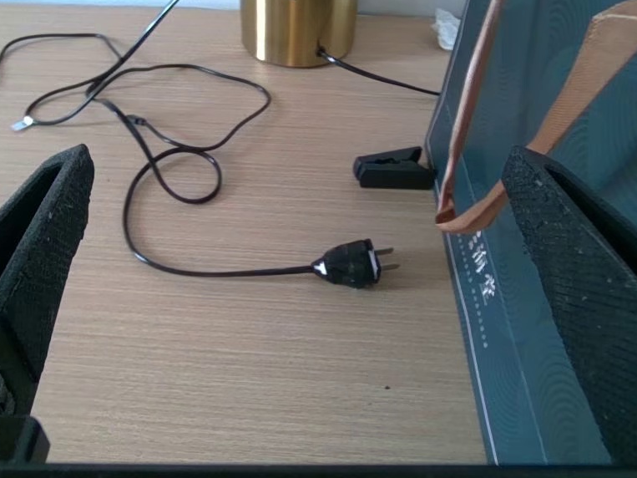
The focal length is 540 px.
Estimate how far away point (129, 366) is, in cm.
33.3
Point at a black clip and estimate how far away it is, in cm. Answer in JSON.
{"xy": [393, 170], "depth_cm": 42.9}
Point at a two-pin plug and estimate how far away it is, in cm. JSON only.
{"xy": [351, 264], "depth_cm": 36.6}
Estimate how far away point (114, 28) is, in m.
0.605
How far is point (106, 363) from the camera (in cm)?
33.4
